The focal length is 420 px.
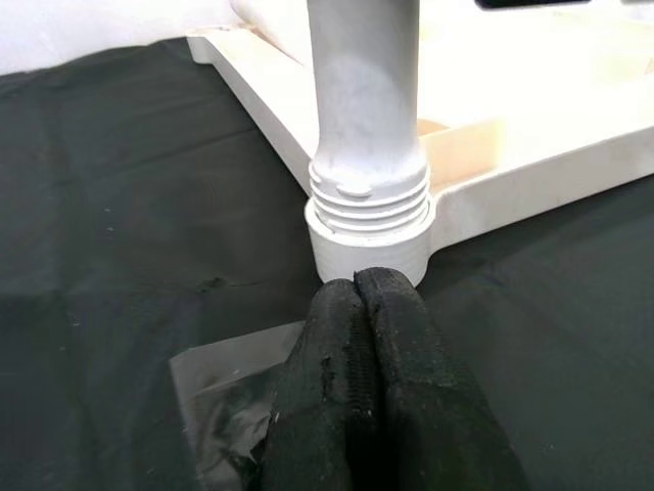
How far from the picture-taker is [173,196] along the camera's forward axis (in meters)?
0.28

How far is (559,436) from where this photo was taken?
143 millimetres

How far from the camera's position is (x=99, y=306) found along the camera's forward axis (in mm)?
211

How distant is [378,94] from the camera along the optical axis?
13.2 cm

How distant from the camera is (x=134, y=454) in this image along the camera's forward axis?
146 millimetres

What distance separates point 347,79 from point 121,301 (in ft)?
0.53

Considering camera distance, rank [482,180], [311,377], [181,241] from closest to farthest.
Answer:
[311,377] < [482,180] < [181,241]

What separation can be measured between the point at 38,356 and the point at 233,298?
0.09m

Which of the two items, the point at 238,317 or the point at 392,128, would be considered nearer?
the point at 392,128

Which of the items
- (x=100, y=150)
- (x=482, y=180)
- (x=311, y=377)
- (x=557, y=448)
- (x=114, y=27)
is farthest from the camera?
(x=114, y=27)

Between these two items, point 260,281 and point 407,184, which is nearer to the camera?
point 407,184

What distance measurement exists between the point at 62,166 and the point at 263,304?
24.0 cm

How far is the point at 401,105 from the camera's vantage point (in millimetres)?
140

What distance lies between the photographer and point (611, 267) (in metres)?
0.20

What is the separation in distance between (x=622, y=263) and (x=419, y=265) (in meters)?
0.10

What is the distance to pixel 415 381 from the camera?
0.06 metres

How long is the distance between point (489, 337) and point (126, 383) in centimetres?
15.3

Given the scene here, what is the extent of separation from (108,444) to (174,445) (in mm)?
27

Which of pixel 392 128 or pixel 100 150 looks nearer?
pixel 392 128

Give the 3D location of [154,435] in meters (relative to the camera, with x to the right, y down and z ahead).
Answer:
(-0.064, 0.070, 0.151)

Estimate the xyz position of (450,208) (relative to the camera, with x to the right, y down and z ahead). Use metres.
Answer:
(0.053, -0.016, 0.184)

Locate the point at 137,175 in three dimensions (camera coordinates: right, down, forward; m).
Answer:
(-0.142, -0.050, 0.306)

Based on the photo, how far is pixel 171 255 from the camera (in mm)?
238
